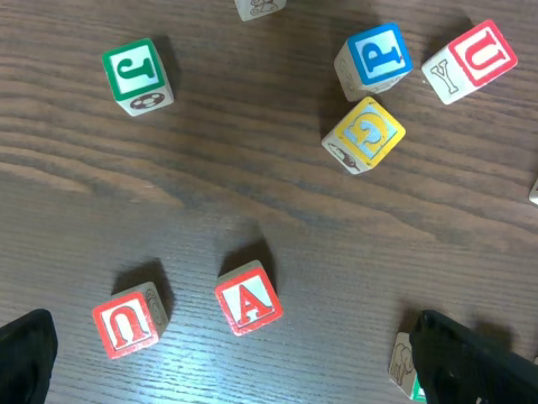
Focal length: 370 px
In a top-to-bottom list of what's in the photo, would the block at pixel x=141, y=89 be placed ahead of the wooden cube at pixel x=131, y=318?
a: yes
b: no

a

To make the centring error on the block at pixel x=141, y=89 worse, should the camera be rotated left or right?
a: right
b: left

a

